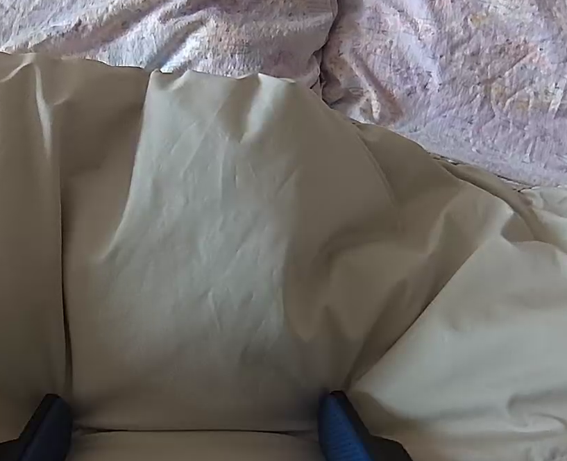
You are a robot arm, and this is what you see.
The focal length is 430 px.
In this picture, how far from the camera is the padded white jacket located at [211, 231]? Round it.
The distance from the camera to the padded white jacket located at [211, 231] is 0.11 metres.
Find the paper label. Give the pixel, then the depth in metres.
I don't see a paper label.
